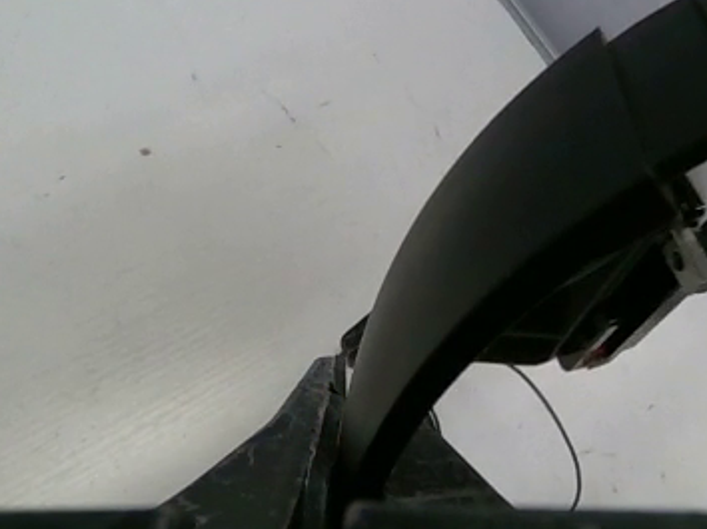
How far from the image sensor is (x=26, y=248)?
45.9 centimetres

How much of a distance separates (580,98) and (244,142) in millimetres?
497

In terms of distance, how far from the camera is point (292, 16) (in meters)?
0.615

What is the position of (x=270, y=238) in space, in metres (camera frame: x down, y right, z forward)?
(-0.017, -0.055, 0.529)

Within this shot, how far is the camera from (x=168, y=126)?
531 mm

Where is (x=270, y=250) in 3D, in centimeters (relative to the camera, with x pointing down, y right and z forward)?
(-0.9, -5.4, 52.5)

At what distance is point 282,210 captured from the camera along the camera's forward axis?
541 mm

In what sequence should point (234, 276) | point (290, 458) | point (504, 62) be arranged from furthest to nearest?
point (504, 62), point (234, 276), point (290, 458)

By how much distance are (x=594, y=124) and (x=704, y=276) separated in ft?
0.597

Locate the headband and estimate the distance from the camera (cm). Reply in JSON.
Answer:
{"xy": [610, 106], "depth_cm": 6.4}

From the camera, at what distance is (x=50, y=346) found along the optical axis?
0.443m

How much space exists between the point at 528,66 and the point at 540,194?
68.3cm

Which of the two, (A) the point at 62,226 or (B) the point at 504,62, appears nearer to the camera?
(A) the point at 62,226

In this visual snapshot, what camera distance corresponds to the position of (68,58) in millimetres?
520

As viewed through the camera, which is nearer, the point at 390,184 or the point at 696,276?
the point at 696,276

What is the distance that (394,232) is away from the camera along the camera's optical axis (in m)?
0.573

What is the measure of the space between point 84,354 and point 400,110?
0.310 metres

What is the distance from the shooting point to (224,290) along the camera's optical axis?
19.72 inches
